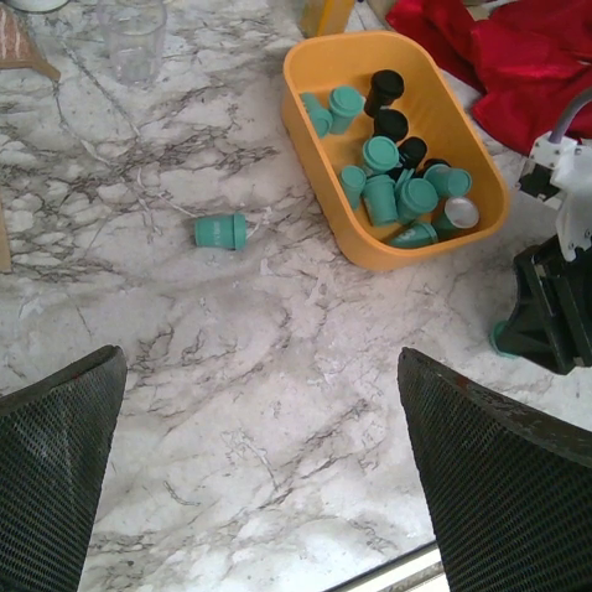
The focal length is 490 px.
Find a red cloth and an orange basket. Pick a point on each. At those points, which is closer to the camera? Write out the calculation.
Red cloth: at (539, 52), depth ≈ 57.7 cm
Orange basket: at (327, 62), depth ≈ 49.7 cm
Comparison: 49.7 < 57.7
Answer: orange basket
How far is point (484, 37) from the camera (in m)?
0.533
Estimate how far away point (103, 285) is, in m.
0.415
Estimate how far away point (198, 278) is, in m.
0.432
